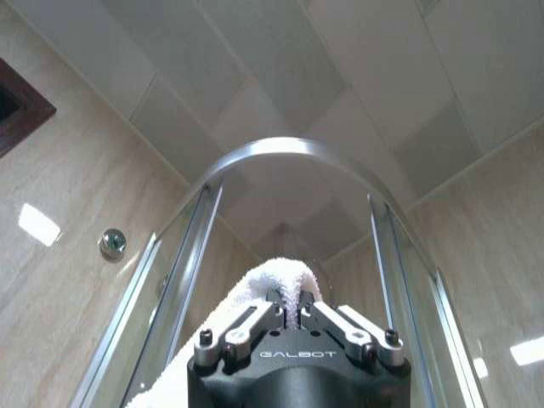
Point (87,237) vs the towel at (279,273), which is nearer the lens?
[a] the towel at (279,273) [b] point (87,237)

[a] the towel at (279,273)

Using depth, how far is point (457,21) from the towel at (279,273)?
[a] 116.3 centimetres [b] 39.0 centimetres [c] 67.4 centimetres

[a] 116.3 centimetres

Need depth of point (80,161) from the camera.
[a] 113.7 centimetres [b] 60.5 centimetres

[a] 113.7 centimetres

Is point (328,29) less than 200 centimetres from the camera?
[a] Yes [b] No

[a] Yes

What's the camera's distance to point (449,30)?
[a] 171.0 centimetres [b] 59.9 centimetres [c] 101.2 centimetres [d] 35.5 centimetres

[c] 101.2 centimetres

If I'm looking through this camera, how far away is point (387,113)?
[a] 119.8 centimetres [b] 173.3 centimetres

[a] 119.8 centimetres

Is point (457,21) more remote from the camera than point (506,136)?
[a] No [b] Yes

[a] No

